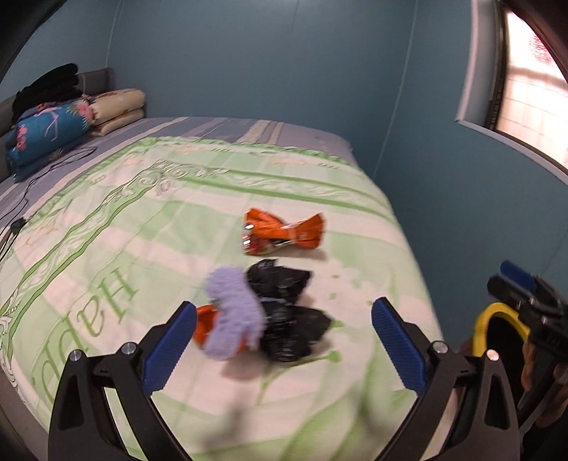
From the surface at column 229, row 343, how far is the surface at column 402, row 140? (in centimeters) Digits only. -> 149.1
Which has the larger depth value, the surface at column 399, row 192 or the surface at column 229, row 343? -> surface at column 399, row 192
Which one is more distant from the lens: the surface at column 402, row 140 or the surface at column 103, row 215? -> surface at column 402, row 140
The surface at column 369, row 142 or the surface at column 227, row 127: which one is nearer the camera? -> surface at column 227, row 127
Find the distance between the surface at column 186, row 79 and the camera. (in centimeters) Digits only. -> 126.4
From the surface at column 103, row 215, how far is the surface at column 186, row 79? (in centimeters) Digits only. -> 160.0
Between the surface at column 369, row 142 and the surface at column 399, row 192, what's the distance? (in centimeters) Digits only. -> 55.1
